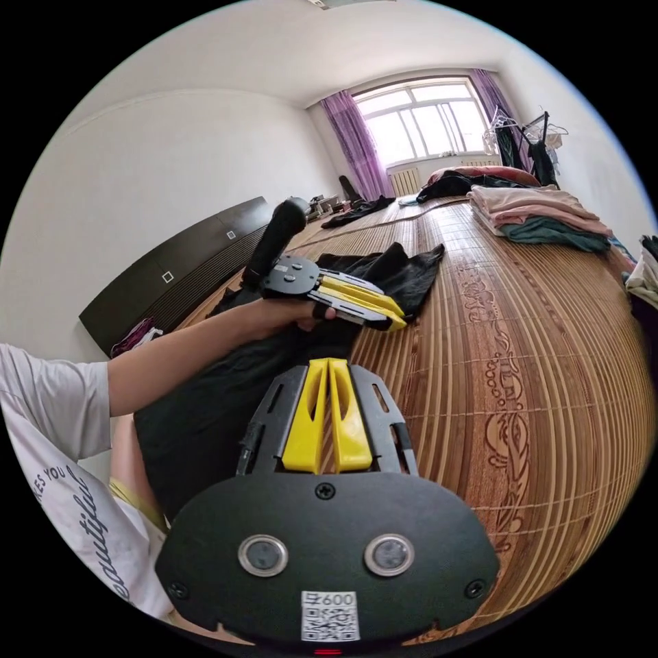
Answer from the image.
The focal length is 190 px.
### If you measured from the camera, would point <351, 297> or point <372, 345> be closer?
Point <351, 297>.

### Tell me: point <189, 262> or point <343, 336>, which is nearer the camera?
Point <343, 336>, by the look of it.

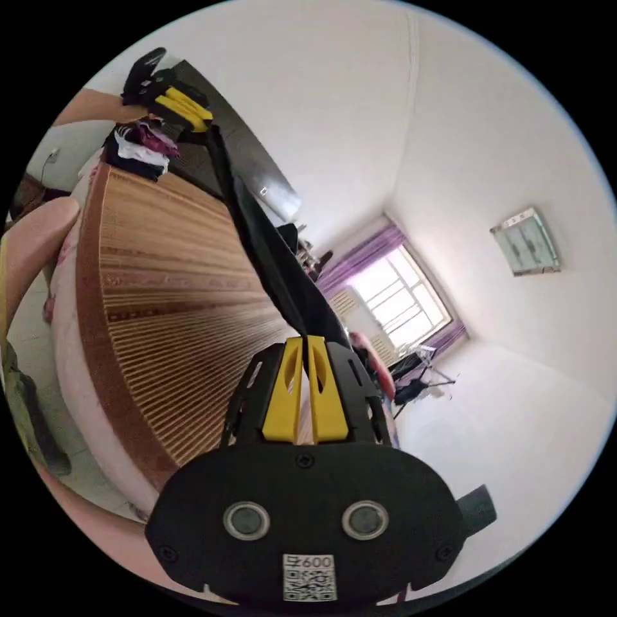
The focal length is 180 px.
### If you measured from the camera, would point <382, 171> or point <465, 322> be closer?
Point <382, 171>.

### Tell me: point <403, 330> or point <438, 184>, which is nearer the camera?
Point <438, 184>, by the look of it.

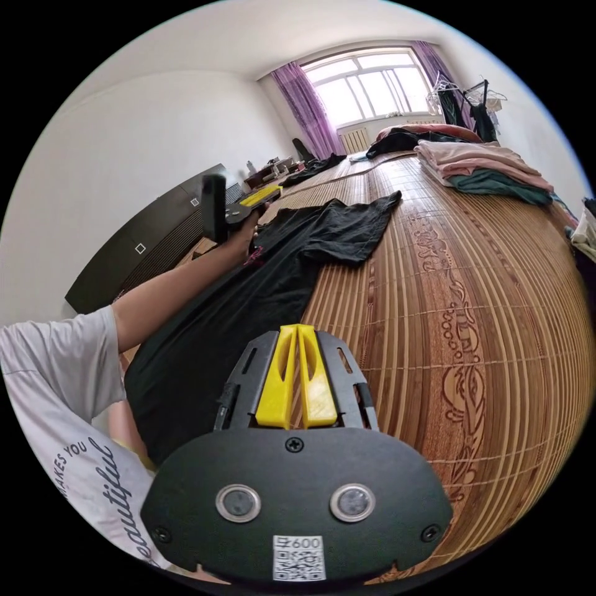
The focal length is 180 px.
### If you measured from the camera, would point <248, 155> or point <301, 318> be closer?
Point <301, 318>.

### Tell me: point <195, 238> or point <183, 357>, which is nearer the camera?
Point <183, 357>, by the look of it.

